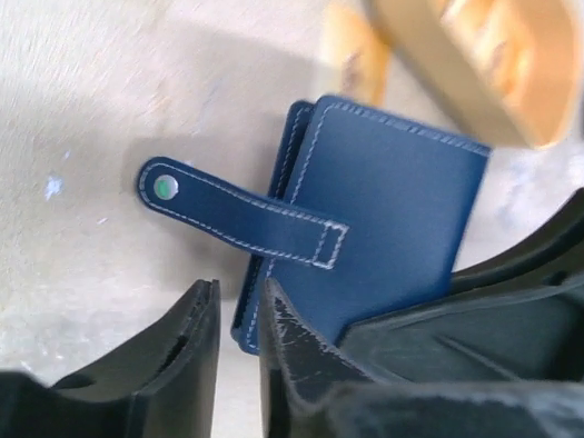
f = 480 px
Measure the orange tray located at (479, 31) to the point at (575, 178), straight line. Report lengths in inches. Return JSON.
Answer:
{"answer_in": 8.9}
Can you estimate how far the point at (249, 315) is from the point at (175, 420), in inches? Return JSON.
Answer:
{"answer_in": 4.7}
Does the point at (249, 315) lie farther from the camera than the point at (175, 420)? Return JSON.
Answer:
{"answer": true}
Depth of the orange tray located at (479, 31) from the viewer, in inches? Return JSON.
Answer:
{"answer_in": 12.6}
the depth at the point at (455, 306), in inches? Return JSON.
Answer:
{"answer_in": 7.1}
